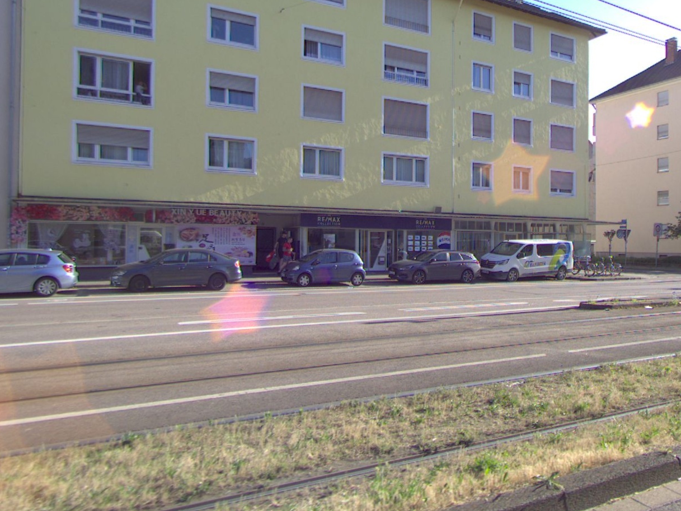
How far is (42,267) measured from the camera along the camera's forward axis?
1859 cm

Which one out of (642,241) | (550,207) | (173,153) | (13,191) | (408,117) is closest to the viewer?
(13,191)

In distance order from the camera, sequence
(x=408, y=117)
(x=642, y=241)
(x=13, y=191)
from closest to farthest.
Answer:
(x=13, y=191) → (x=408, y=117) → (x=642, y=241)

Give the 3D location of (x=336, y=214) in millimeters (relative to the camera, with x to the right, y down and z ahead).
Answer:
(-179, -1988, 27623)

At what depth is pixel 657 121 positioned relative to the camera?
45.2 meters

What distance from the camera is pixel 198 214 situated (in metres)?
25.1

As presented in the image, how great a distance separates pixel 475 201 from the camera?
31.1m

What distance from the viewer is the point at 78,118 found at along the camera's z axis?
76.1 ft

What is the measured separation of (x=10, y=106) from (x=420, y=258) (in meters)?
17.1

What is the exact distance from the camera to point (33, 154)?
22.7m

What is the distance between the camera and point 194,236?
2495 cm

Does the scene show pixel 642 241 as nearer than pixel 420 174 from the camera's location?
No

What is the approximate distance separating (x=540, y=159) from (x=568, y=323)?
84.2 feet

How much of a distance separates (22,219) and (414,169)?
18.0 m

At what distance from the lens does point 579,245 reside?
34.7 metres

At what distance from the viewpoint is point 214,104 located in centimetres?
2519

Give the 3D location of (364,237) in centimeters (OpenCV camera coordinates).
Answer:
(150, -108, 3373)

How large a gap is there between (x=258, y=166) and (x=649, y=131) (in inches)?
1480

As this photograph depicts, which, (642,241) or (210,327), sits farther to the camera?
(642,241)

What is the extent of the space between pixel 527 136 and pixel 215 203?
1941 cm

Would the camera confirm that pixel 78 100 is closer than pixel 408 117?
Yes

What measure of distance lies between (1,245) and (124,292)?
638cm

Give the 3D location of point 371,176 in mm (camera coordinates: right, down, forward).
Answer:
(1647, -3941, 28457)
